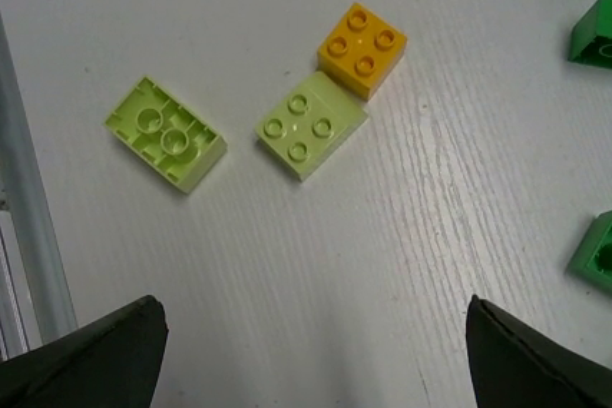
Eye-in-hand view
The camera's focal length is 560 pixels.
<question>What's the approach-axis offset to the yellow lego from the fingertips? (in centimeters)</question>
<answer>16.2 cm</answer>
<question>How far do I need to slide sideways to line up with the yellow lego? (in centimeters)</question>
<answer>right 1.6 cm</answer>
